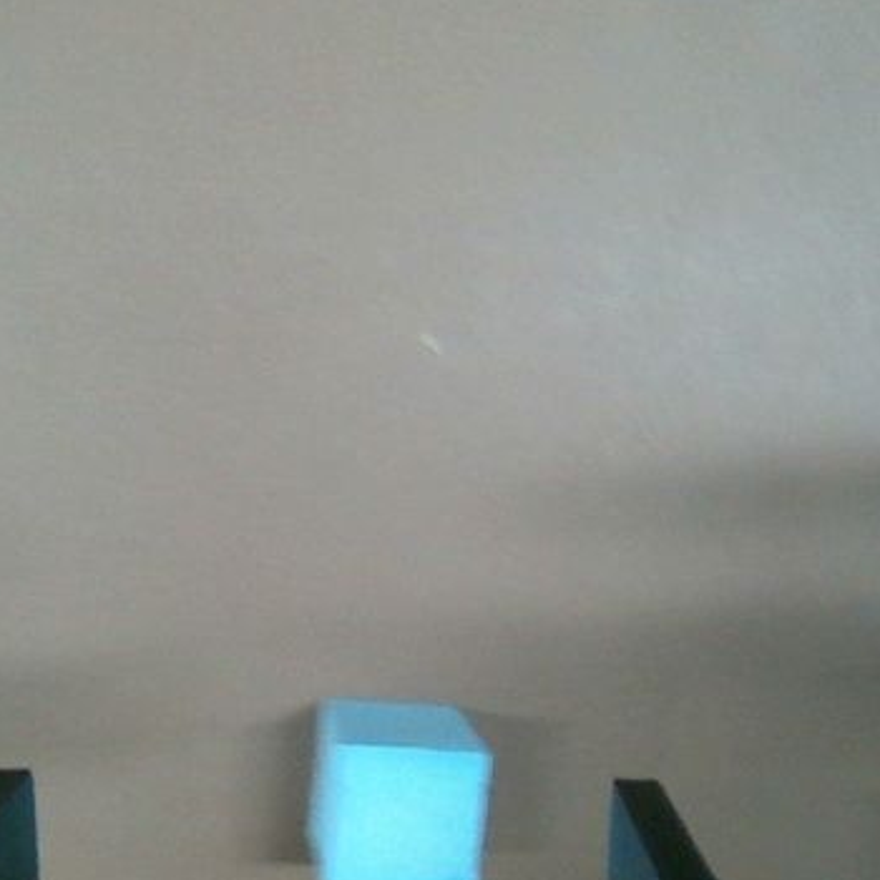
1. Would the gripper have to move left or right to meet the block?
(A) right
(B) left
A
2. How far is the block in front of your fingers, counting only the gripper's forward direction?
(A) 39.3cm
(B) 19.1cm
B
